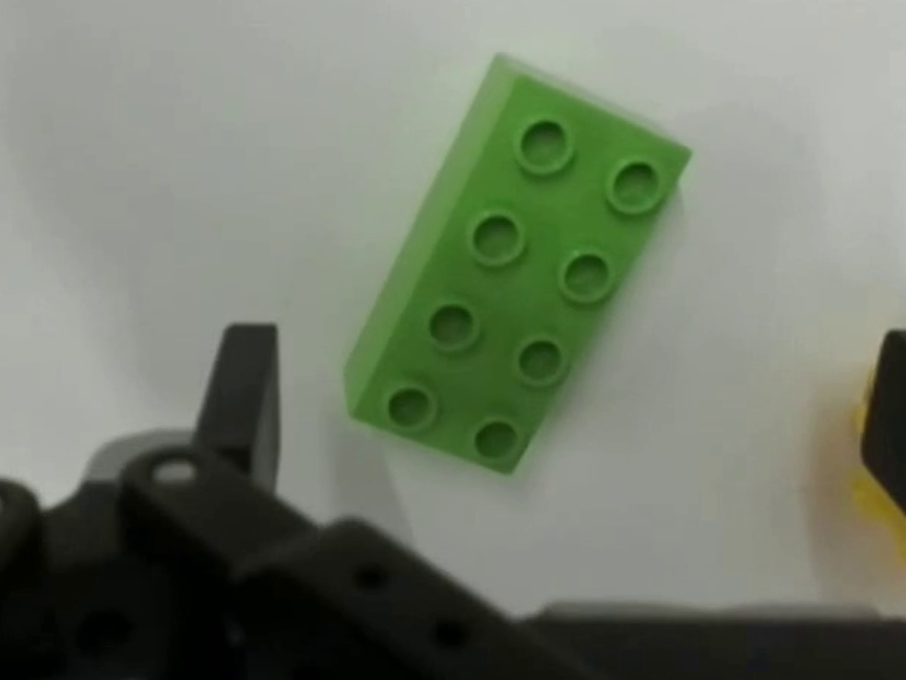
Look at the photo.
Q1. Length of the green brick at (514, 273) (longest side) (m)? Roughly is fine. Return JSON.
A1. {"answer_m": 0.07}

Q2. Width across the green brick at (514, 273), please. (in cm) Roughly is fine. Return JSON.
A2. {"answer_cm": 4}

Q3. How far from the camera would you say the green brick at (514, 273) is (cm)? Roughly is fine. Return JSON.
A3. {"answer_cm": 18}

